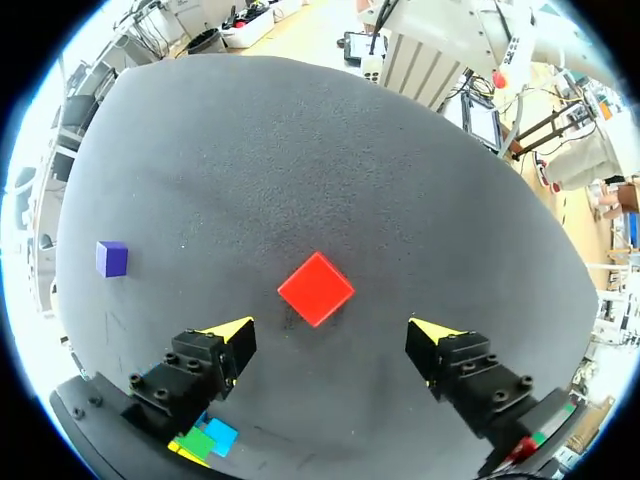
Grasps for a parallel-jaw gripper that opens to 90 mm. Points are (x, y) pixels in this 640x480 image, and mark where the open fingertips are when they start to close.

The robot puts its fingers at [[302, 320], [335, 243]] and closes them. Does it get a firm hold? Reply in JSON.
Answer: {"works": true}

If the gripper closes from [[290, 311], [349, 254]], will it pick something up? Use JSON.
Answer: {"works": true}

